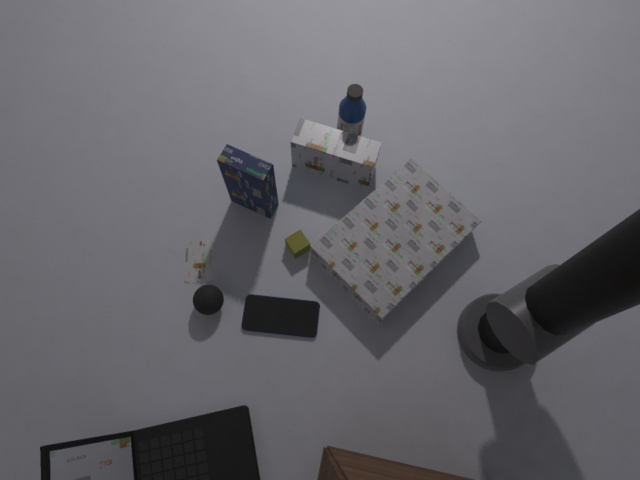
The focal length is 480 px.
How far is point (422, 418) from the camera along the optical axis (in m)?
0.868

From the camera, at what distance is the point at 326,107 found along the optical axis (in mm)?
1086

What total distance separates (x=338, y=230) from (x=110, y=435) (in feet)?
1.719

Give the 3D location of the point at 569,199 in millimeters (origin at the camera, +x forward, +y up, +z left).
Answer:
(1024, 86, -530)

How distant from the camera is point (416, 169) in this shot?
971mm

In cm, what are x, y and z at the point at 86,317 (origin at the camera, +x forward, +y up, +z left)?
(91.4, -14.7, 44.4)

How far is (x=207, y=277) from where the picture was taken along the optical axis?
0.946 meters

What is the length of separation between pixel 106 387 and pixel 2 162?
1.763ft

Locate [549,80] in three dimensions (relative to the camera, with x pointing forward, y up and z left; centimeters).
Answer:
(112.7, 37.4, -53.7)

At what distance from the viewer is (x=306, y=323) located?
91.2 centimetres

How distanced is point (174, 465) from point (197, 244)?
40.3cm

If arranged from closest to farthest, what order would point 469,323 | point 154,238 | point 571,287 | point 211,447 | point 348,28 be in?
point 571,287, point 211,447, point 469,323, point 154,238, point 348,28

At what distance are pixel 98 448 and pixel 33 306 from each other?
0.327 meters

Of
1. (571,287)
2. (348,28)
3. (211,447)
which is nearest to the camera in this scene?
(571,287)

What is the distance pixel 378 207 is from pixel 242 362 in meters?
0.392

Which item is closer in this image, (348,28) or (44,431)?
(44,431)

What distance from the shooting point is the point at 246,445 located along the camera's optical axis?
2.739 feet

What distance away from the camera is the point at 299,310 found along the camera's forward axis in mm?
920

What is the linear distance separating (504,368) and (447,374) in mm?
101

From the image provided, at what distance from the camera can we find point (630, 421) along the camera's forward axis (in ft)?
2.873

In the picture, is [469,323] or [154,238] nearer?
[469,323]

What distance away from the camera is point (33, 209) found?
98.6 centimetres
